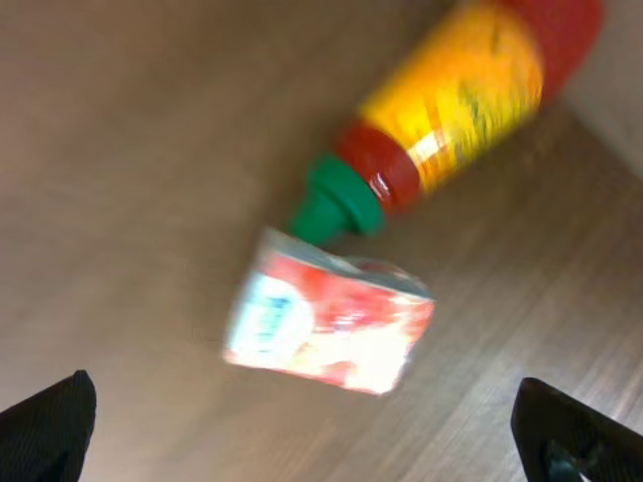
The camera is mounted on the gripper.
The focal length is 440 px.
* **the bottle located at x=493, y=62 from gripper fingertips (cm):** 16.0
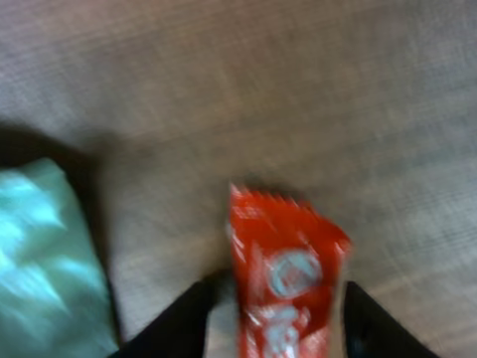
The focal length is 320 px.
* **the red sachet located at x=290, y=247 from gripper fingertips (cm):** 2.1
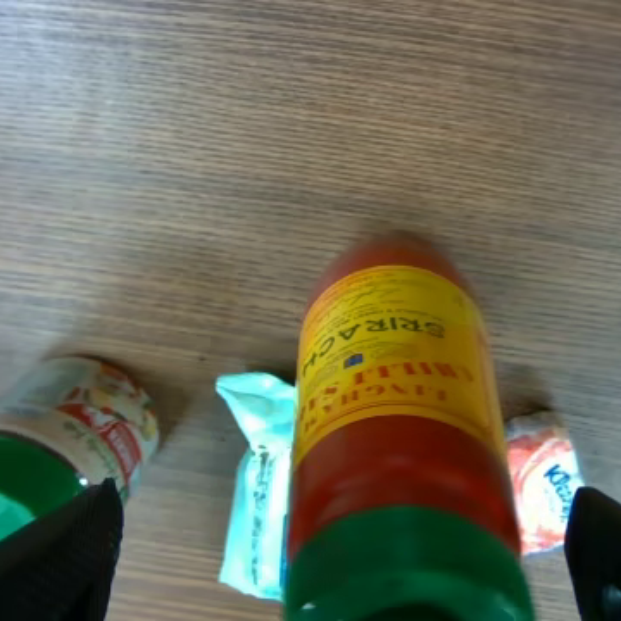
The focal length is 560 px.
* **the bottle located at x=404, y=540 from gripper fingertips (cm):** 1.2
